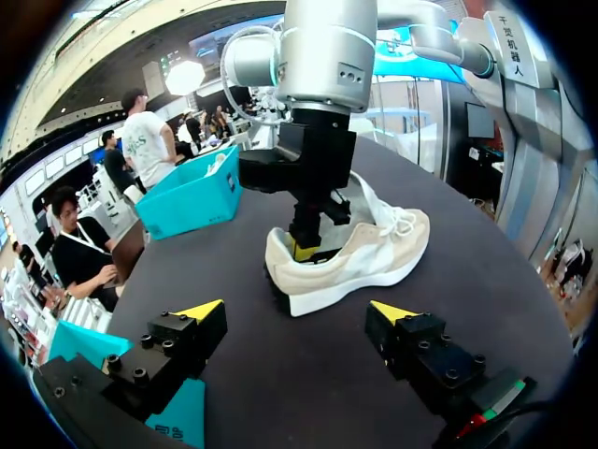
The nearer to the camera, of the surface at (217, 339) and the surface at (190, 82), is the surface at (217, 339).
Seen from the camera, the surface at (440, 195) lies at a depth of 43.2 cm.
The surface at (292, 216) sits 47.7 cm from the camera.
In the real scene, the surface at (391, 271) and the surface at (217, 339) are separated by 24.5 cm, point to point.
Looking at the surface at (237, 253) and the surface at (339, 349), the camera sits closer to the surface at (339, 349).
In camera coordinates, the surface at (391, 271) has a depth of 25.9 cm.
